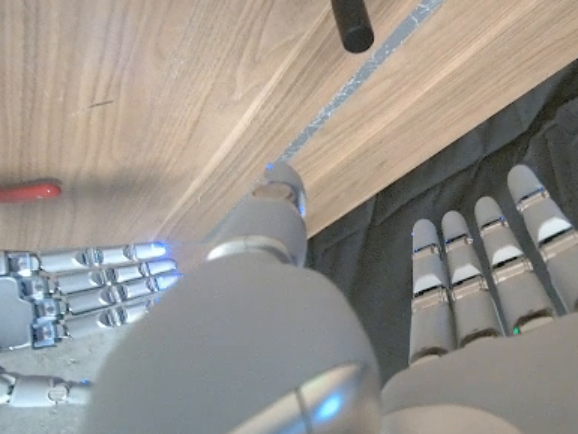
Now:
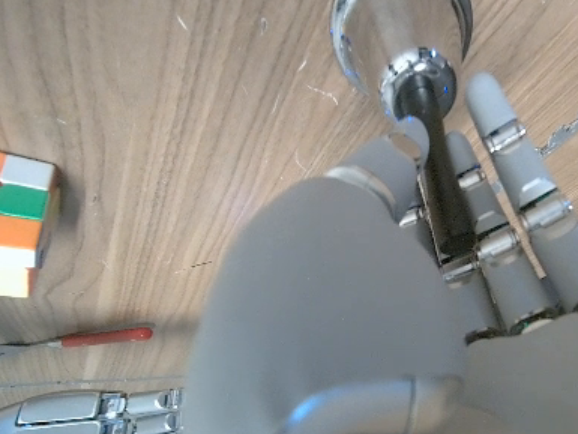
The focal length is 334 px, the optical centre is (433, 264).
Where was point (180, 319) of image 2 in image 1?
[90, 176]
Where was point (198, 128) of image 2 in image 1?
out of view
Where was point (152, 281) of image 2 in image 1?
[45, 124]
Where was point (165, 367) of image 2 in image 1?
[83, 232]
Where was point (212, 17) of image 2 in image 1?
out of view
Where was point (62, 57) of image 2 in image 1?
out of view
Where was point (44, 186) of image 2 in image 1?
out of view
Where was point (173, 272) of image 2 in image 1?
[69, 113]
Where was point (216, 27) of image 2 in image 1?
out of view
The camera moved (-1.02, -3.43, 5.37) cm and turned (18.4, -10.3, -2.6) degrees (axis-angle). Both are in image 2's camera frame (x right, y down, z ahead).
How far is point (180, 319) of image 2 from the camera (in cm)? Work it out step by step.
In image 1: (90, 176)
Lens distortion: small, but non-square pixels can throw off triangulation
Estimated depth: about 39.7 cm
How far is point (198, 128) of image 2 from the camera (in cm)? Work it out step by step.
In image 1: out of view, so can't triangulate
Estimated depth: about 20.2 cm
